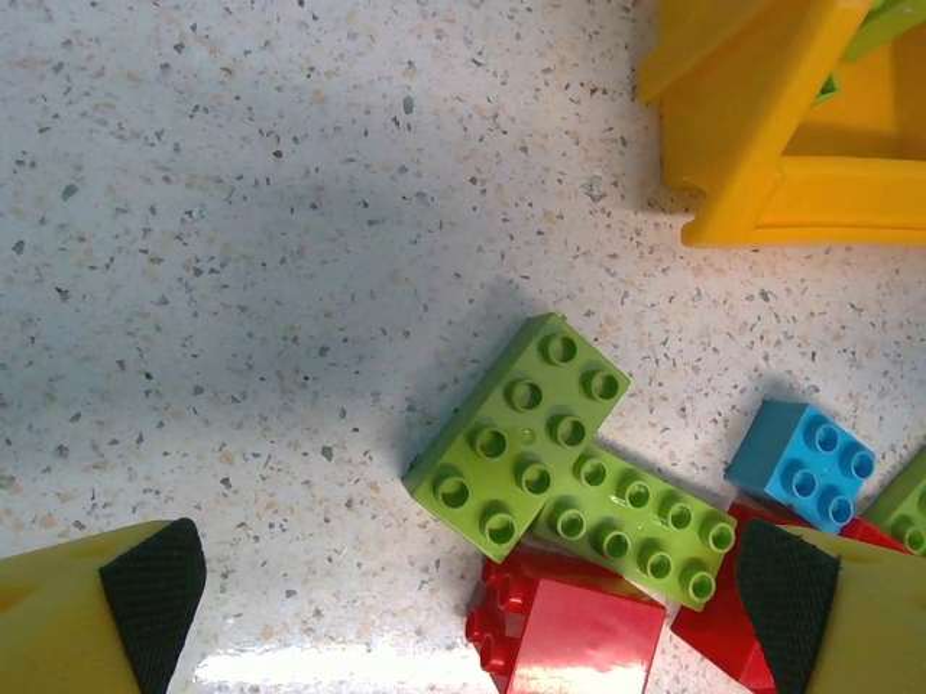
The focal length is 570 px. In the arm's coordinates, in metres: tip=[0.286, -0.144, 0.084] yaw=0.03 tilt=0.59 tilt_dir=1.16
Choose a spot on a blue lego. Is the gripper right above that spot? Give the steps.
Blue lego: at (796, 459)
Where the gripper would land: (414, 489)
Error right in the image ≈ 0.119 m
Error up in the image ≈ 0.003 m
Image right, in the arm's axes = (cos(yaw), sin(yaw)) = (cos(0.03), sin(0.03)) = (1.000, 0.030)
Image up, in the arm's axes = (-sin(yaw), cos(yaw)) = (-0.030, 1.000)
Move = error right * image right + error up * image up = 0.119 * (1.000, 0.030) + 0.003 * (-0.030, 1.000) = (0.119, 0.007) m
Target = tip + move = (0.286, -0.144) + (0.119, 0.007) = (0.405, -0.137) m
Length of the move = sqrt(0.119^2 + 0.007^2) = 0.119 m
Lined up (within 0.02 m)? 0.119 >= 0.02, so no
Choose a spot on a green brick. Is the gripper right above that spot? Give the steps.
Green brick: at (486, 476)
Where the gripper would land: (414, 489)
Error right in the image ≈ 0.019 m
Error up in the image ≈ 0.003 m
Image right, in the arm's axes = (cos(yaw), sin(yaw)) = (cos(0.03), sin(0.03)) = (1.000, 0.030)
Image up, in the arm's axes = (-sin(yaw), cos(yaw)) = (-0.030, 1.000)
Move = error right * image right + error up * image up = 0.019 * (1.000, 0.030) + 0.003 * (-0.030, 1.000) = (0.019, 0.004) m
Target = tip + move = (0.286, -0.144) + (0.019, 0.004) = (0.305, -0.140) m
Length of the move = sqrt(0.019^2 + 0.004^2) = 0.019 m
Lined up (within 0.02 m)? 0.019 < 0.02, so yes
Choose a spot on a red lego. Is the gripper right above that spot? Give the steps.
Red lego: at (560, 625)
Where the gripper would land: (414, 489)
Error right in the image ≈ 0.035 m
Error up in the image ≈ -0.033 m
Image right, in the arm's axes = (cos(yaw), sin(yaw)) = (cos(0.03), sin(0.03)) = (1.000, 0.030)
Image up, in the arm's axes = (-sin(yaw), cos(yaw)) = (-0.030, 1.000)
Move = error right * image right + error up * image up = 0.035 * (1.000, 0.030) + (-0.033) * (-0.030, 1.000) = (0.036, -0.032) m
Target = tip + move = (0.286, -0.144) + (0.036, -0.032) = (0.322, -0.176) m
Length of the move = sqrt(0.036^2 + (-0.032)^2) = 0.048 m
Lined up (within 0.02 m)? 0.048 >= 0.02, so no
